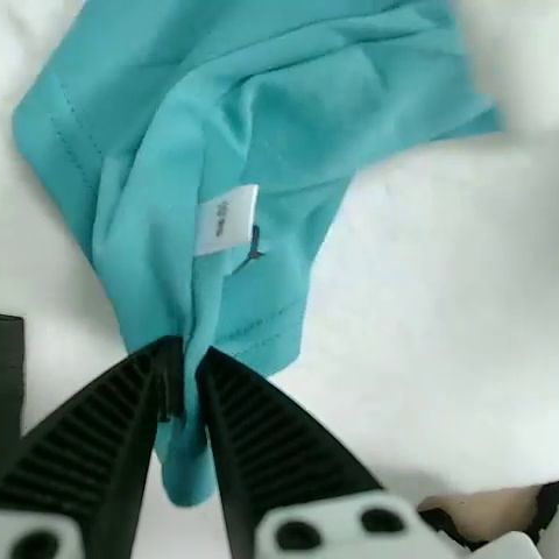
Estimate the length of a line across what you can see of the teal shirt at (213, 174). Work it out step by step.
Actual size ≈ 10.0 cm
Edges: (55, 52), (315, 254)
Size in the image = sqrt((315 - 55)^2 + (254 - 52)^2) = 329 px
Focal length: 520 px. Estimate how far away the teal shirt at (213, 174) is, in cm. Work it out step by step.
Depth = focal length * actual size / size in the image = 520 * 10.0 / 329 = 15.8 cm
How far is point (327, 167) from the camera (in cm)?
15.7
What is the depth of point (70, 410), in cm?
10.1
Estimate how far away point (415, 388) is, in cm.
19.6
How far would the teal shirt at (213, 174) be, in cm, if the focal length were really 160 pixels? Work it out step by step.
Depth = focal length * actual size / size in the image = 160 * 10.0 / 329 = 4.9 cm
